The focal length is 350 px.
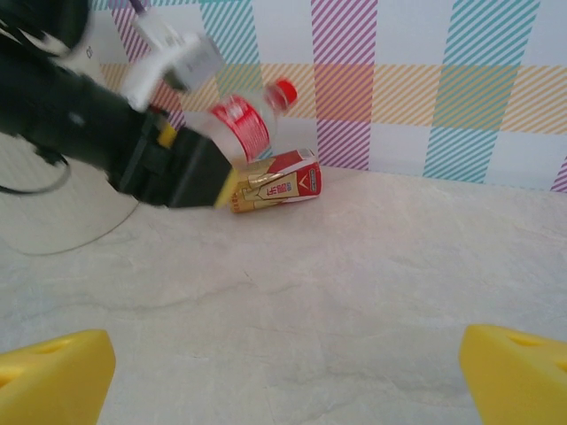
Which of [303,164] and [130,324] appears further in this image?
[303,164]

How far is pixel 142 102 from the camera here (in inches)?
9.58

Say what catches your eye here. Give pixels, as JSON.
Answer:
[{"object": "clear red-labelled plastic bottle", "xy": [241, 127]}]

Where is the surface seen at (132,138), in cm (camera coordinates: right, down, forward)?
(-10.3, -5.3, 24.4)

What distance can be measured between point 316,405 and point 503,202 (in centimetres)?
37.7

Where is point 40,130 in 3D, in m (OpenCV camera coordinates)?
(-0.148, -0.052, 0.214)

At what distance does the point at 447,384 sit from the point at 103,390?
0.315 m

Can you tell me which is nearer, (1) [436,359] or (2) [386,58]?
(1) [436,359]

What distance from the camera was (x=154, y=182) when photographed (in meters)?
0.248

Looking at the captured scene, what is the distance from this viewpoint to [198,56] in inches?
10.27

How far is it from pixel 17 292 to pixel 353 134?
1.743ft

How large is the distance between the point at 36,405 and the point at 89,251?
48.9cm

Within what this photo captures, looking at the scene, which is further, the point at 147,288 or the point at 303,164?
the point at 303,164

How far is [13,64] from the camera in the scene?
0.197 metres

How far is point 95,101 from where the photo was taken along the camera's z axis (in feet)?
0.747

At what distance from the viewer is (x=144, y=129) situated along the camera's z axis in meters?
0.237

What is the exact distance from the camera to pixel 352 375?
32.6 cm

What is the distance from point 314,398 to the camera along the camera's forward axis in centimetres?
31.4
